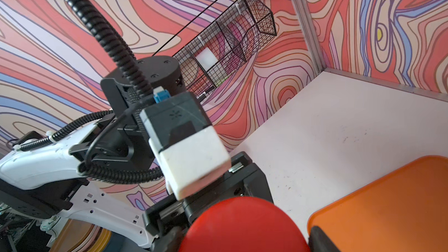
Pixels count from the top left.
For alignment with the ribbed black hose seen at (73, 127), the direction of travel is left.
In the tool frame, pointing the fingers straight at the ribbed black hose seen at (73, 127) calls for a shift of 25.3 cm to the left and 2.7 cm down.
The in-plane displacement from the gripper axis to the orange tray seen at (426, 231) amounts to 31.2 cm to the right and 20.2 cm down.
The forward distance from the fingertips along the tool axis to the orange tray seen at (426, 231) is 15.7 cm.
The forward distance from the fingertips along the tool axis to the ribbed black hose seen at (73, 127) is 17.7 cm.
